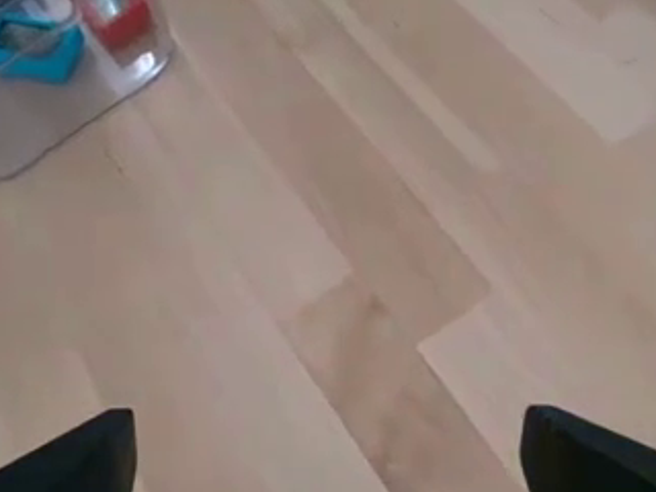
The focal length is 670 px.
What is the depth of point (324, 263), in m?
0.335
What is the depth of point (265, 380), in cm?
31.8
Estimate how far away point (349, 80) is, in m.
0.374
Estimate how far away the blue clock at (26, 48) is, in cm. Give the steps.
True size ~ 4.0 cm
Endpoints: (22, 77), (31, 16)
Size in pixels = sqrt((31 - 22)**2 + (77 - 16)**2) = 62 px
Distance = focal length * true size / size in pixels = 670 * 4.0 / 62 = 43.2 cm
